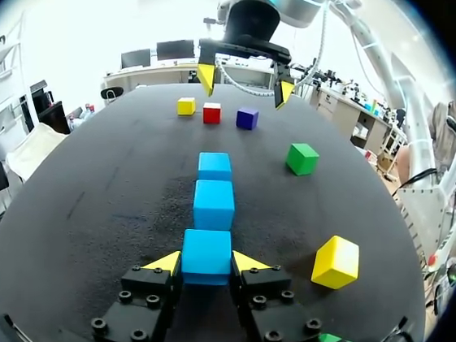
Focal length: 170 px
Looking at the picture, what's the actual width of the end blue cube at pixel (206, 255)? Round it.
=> about 3 cm
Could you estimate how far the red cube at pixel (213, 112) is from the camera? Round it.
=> about 28 cm
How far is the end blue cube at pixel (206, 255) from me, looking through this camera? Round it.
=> about 10 cm
